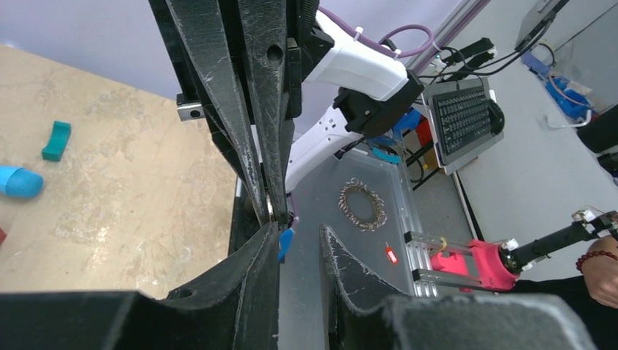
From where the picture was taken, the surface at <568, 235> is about 0.84 m away.
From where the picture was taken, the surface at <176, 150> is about 0.72 m away.
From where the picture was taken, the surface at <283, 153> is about 0.19 m away.
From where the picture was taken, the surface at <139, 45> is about 0.70 m away.
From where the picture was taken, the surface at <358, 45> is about 0.36 m away.
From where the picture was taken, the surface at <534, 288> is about 0.93 m away.
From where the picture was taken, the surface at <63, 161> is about 0.60 m away.
